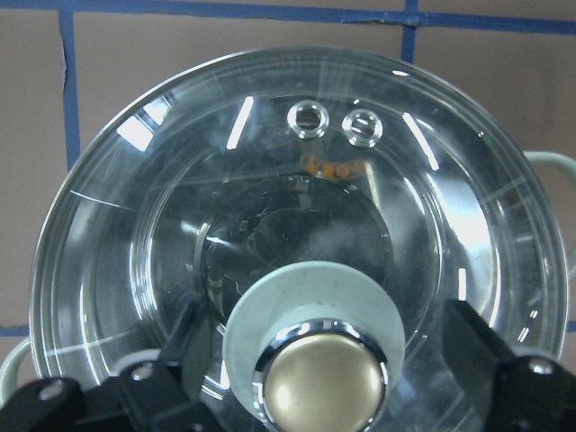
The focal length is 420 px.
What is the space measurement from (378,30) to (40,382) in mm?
296

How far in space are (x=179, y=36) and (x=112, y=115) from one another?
73mm

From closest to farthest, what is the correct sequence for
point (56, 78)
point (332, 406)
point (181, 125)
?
1. point (332, 406)
2. point (181, 125)
3. point (56, 78)

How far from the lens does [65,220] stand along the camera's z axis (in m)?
0.175

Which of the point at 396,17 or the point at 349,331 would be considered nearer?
the point at 349,331

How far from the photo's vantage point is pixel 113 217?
0.187 metres

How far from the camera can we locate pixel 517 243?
0.616 feet

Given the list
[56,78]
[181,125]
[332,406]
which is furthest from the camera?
[56,78]

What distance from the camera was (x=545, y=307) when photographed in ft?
0.608

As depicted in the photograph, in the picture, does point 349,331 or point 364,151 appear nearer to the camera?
point 349,331

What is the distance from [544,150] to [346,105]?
21.3 cm

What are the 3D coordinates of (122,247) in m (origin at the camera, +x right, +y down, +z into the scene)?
(-0.079, 0.015, 0.193)

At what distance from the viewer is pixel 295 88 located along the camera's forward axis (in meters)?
0.187

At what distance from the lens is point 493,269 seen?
0.195m

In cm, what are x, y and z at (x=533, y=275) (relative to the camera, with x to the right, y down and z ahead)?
(10.8, 2.7, 18.6)

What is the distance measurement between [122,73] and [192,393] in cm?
24.4

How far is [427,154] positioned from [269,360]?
11.9 centimetres

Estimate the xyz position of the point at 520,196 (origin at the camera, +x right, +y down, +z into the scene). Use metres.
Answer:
(0.100, -0.008, 0.181)

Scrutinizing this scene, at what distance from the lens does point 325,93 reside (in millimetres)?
188

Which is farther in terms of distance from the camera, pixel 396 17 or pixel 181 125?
pixel 396 17

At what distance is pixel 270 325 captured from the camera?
143mm

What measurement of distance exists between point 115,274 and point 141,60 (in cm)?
17.0

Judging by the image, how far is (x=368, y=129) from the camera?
19.3 cm
